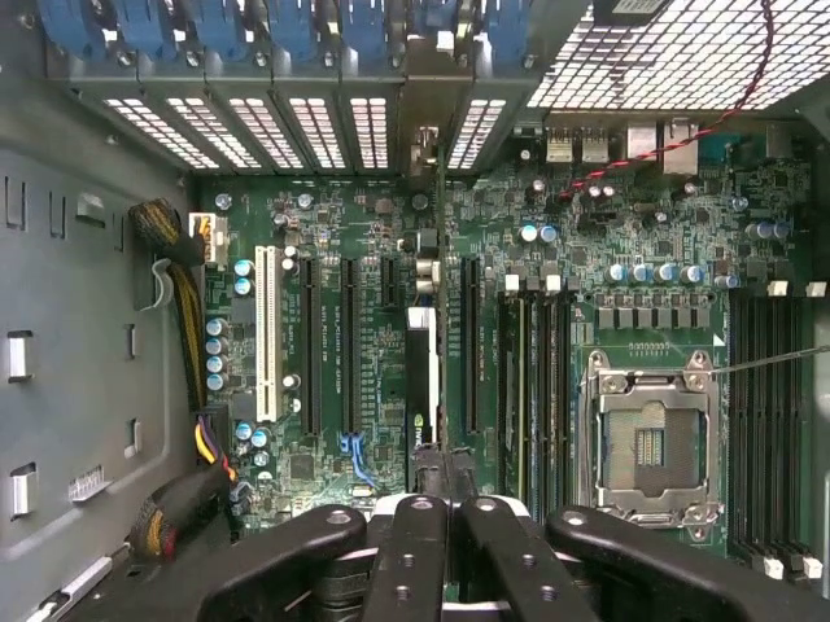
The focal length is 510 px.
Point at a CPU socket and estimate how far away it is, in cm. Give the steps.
Pixel: (650, 421)
Endpoints: (580, 445), (719, 445)
Size in the image = 719 - 580 = 139 px
True size ≈ 7.5 cm
Depth = focal length × true size / size in the image = 510 × 7.5 / 139 = 27.5 cm
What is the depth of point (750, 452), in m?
0.269
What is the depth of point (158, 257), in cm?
21.4
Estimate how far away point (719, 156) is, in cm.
26.6
